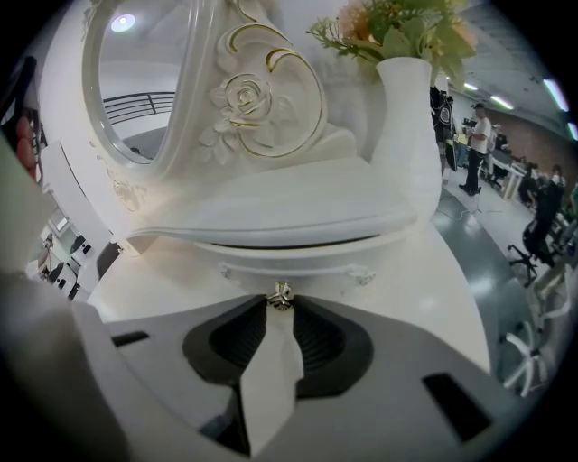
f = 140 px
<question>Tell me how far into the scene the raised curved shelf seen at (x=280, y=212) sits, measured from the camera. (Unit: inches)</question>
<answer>4</answer>
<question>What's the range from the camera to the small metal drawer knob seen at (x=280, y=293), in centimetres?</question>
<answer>11</answer>
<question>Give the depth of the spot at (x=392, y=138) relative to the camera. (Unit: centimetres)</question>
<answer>11</answer>
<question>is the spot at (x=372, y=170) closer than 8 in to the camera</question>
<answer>Yes.</answer>
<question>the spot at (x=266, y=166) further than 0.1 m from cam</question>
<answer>Yes.</answer>
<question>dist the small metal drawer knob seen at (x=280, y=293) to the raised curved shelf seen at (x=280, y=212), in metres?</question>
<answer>0.07</answer>
